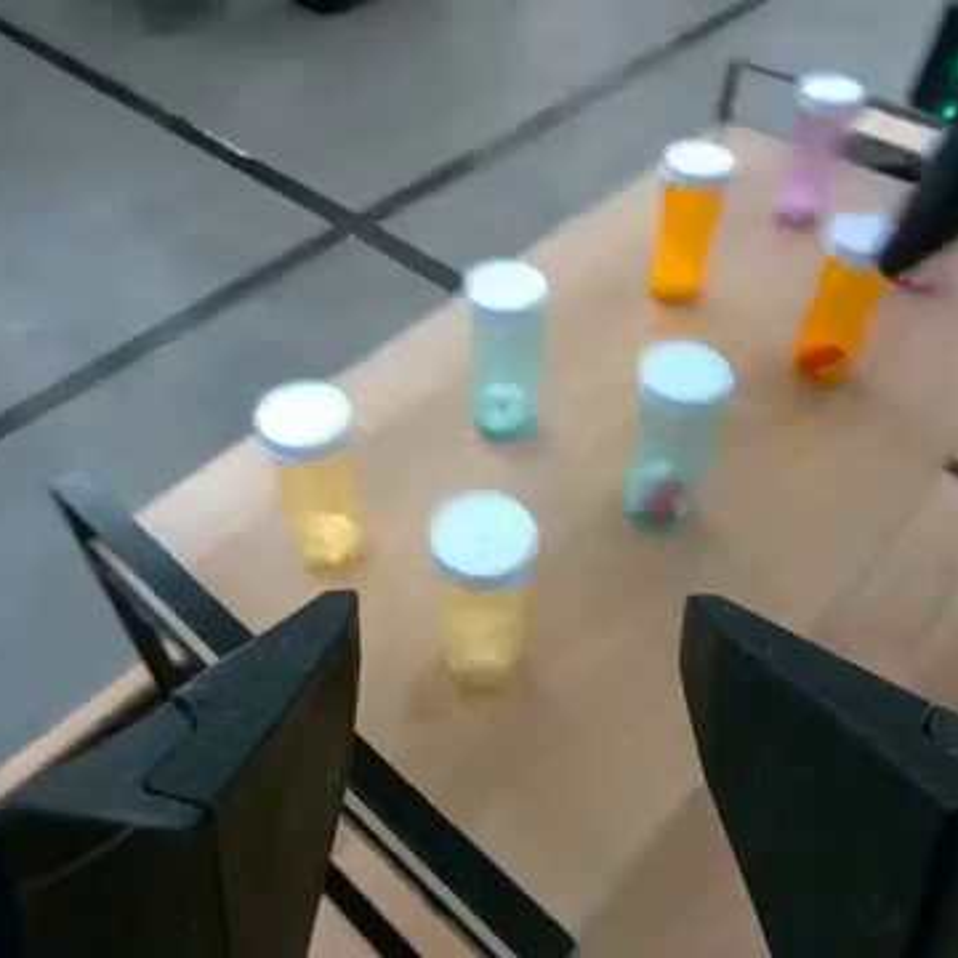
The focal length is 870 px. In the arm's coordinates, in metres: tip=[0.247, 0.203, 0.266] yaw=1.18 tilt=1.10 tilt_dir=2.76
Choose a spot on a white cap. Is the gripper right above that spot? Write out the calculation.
White cap: pixel (485, 536)
Going straight down, the gripper lands at: (521, 899)
Error right in the image ≈ -0.006 m
Error up in the image ≈ 0.074 m
Image right, in the arm's axes = (cos(yaw), sin(yaw)) = (cos(1.18), sin(1.18)) = (0.381, 0.925)
Image up, in the arm's axes = (-sin(yaw), cos(yaw)) = (-0.925, 0.381)
Move = error right × image right + error up × image up = -0.006 × (0.381, 0.925) + 0.074 × (-0.925, 0.381) = (-0.071, 0.023) m
Target = tip + move = (0.247, 0.203) + (-0.071, 0.023) = (0.176, 0.226) m
Distance to move = √((-0.071)² + 0.023²) = 0.075 m
Lined up (within 0.02 m)? 0.075 ≥ 0.02, so no
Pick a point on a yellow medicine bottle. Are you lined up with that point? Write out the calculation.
Yellow medicine bottle: pixel (302, 416)
Going straight down, the gripper lands at: (521, 899)
Error right in the image ≈ -0.056 m
Error up in the image ≈ 0.118 m
Image right, in the arm's axes = (cos(yaw), sin(yaw)) = (cos(1.18), sin(1.18)) = (0.381, 0.925)
Image up, in the arm's axes = (-sin(yaw), cos(yaw)) = (-0.925, 0.381)
Move = error right × image right + error up × image up = -0.056 × (0.381, 0.925) + 0.118 × (-0.925, 0.381) = (-0.130, -0.007) m
Target = tip + move = (0.247, 0.203) + (-0.130, -0.007) = (0.117, 0.196) m
Distance to move = √((-0.130)² + (-0.007)²) = 0.130 m
Lined up (within 0.02 m)? 0.130 ≥ 0.02, so no
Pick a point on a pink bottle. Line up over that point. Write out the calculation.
Pink bottle: pixel (828, 91)
Going straight down, the gripper lands at: (521, 899)
Error right in the image ≈ 0.150 m
Error up in the image ≈ 0.318 m
Image right, in the arm's axes = (cos(yaw), sin(yaw)) = (cos(1.18), sin(1.18)) = (0.381, 0.925)
Image up, in the arm's axes = (-sin(yaw), cos(yaw)) = (-0.925, 0.381)
Move = error right × image right + error up × image up = 0.150 × (0.381, 0.925) + 0.318 × (-0.925, 0.381) = (-0.237, 0.260) m
Target = tip + move = (0.247, 0.203) + (-0.237, 0.260) = (0.010, 0.463) m
Distance to move = √((-0.237)² + 0.260²) = 0.352 m
Lined up already (within 0.02 m)? 0.352 ≥ 0.02, so no
